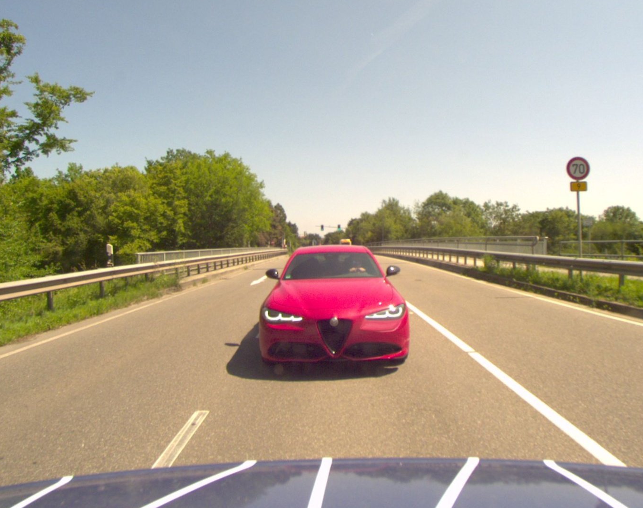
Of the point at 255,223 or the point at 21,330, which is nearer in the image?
the point at 21,330

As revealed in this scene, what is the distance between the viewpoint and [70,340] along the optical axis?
7904mm

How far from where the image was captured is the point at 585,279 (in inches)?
484

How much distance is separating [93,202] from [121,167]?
13657 millimetres

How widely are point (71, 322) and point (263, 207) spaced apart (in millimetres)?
49458

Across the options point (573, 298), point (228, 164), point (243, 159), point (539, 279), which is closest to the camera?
point (573, 298)

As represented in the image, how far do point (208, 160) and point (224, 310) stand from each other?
163 ft

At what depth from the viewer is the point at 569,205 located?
7303 cm

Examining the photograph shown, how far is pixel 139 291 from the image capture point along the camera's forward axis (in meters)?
12.6

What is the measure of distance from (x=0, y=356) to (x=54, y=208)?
51948 mm

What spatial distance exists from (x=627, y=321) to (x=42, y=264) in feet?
47.6

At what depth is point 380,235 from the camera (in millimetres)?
74764

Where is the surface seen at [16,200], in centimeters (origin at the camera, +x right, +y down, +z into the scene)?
(-776, -139, 1113)

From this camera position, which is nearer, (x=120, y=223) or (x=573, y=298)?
(x=573, y=298)

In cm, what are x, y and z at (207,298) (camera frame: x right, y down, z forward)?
(-342, 134, 1317)

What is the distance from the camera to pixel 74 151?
20.0 meters

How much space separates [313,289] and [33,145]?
57.4 ft

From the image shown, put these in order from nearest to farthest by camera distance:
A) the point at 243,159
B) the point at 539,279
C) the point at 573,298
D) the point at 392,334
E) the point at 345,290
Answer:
the point at 392,334 < the point at 345,290 < the point at 573,298 < the point at 539,279 < the point at 243,159

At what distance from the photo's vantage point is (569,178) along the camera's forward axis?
10.5m

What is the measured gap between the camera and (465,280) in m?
16.0

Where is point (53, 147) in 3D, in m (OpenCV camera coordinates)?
(-11.72, -4.71, 19.06)

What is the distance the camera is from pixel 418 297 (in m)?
12.0

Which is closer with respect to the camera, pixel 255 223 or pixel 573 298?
pixel 573 298
